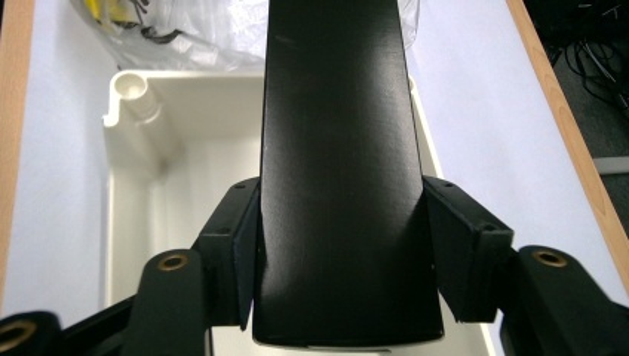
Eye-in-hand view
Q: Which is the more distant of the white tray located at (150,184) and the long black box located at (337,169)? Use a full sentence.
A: Of the white tray located at (150,184) and the long black box located at (337,169), the more distant from the viewpoint is the white tray.
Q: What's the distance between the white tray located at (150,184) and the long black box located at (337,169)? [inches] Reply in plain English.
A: Straight-line distance, the white tray located at (150,184) to the long black box located at (337,169): 7.6 inches.
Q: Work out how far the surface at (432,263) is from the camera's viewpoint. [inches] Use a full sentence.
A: In camera coordinates, the surface at (432,263) has a depth of 3.4 inches.
